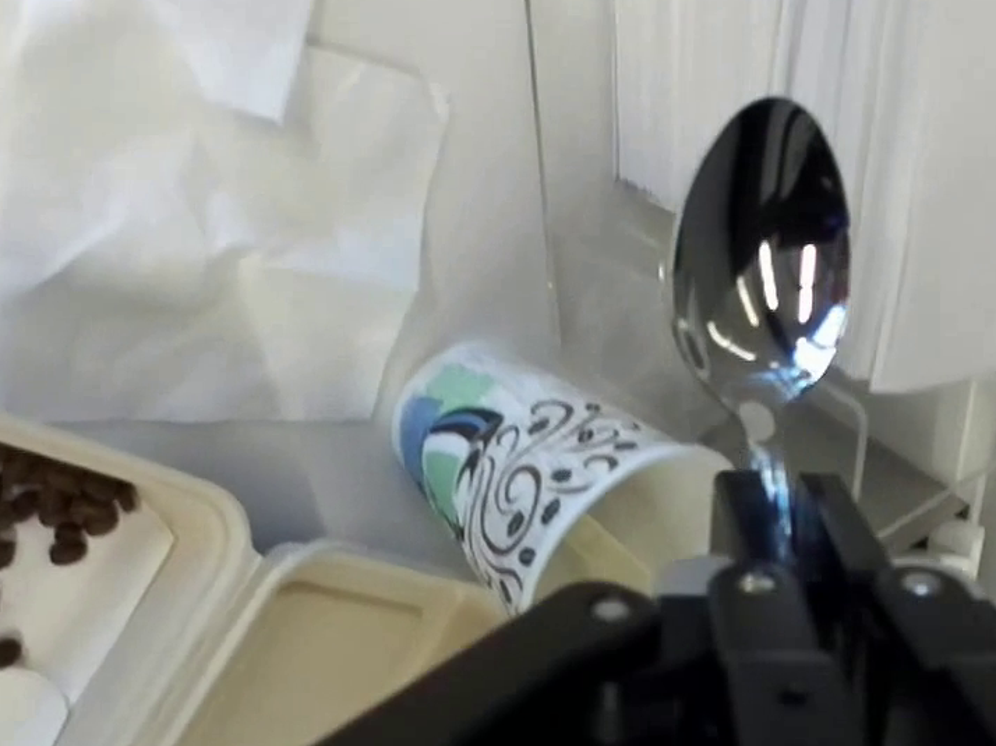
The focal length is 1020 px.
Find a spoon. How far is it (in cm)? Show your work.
Location: (760, 243)
Endpoints: (673, 328), (844, 328)
Apparent size = 844 - 673 = 171 px
True size ≈ 3.1 cm
Distance from the camera = focal length × true size / apparent size = 1020 × 3.1 / 171 = 18.5 cm
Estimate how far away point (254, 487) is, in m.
0.355
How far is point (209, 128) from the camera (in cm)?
28.8
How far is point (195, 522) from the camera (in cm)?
31.3
